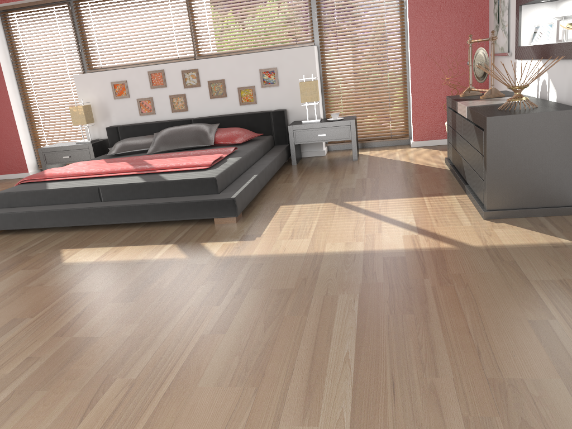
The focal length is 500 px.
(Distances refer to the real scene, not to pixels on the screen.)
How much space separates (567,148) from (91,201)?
3223 millimetres

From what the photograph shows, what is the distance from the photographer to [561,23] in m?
3.81

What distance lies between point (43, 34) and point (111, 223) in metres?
3.79

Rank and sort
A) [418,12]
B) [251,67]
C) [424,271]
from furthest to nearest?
[251,67], [418,12], [424,271]

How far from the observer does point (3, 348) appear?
2078mm

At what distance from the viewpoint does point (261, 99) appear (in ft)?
18.4

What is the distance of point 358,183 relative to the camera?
4193mm

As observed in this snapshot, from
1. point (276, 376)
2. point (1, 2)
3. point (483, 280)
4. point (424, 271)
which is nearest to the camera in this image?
point (276, 376)

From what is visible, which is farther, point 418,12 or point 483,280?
point 418,12

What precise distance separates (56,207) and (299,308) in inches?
95.6

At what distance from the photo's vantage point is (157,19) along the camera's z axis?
581cm

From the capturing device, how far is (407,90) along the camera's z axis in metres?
5.60

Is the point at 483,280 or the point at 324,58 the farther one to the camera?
the point at 324,58

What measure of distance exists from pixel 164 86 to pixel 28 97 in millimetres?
2000

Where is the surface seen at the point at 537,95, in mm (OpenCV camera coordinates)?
(1867, -883, 3684)

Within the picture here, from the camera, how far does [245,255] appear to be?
2.82 meters

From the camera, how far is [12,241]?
3.65 metres

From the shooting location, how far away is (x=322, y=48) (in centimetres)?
561

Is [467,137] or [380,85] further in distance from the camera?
[380,85]

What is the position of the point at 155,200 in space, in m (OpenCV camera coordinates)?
(-0.94, -0.10, 3.57)

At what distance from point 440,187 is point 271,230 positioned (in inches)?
56.5

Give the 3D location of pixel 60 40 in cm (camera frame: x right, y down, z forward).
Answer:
(-281, -216, 615)

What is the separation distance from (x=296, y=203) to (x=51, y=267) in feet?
5.76
